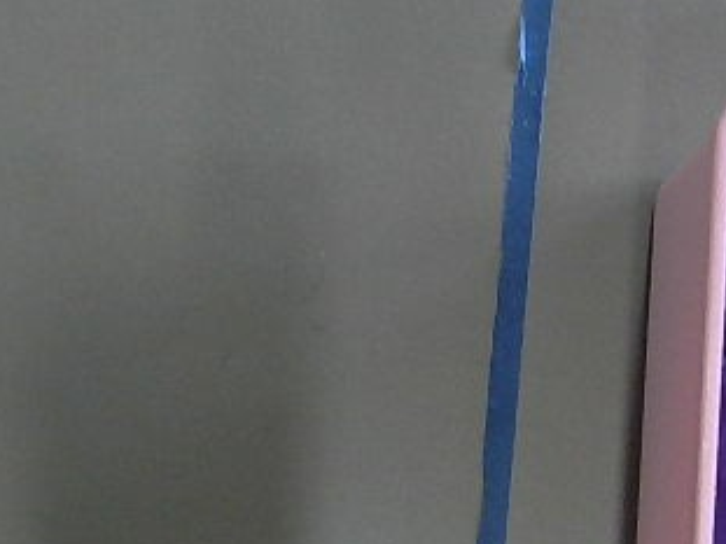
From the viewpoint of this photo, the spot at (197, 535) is 14in away.
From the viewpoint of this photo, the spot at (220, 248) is 14in away.
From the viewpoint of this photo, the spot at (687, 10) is 14in away.
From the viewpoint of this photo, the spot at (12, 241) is 14in away.
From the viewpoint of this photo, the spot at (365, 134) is 14in away.
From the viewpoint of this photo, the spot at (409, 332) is 14in away.
